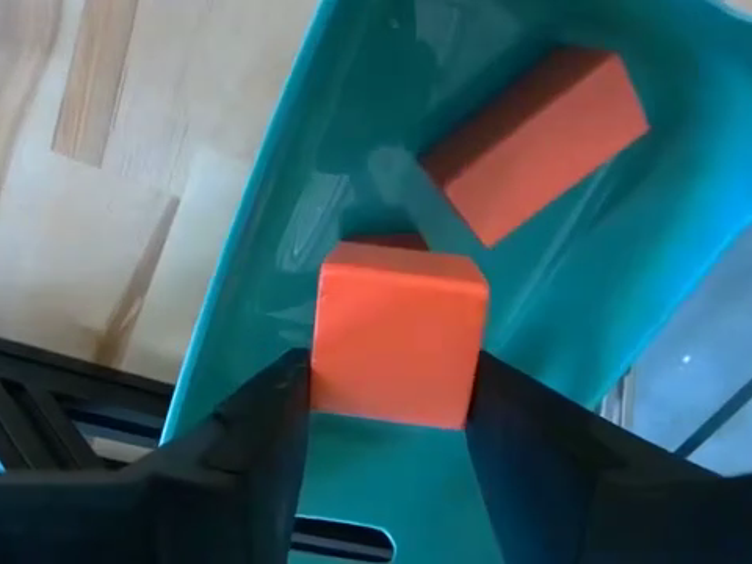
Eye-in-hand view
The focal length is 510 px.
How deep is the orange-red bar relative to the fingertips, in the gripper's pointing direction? 59 mm
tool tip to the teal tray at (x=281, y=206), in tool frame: left: 33 mm, up: 21 mm and forward: 84 mm
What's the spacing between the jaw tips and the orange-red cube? 23 mm
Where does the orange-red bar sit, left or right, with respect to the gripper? right
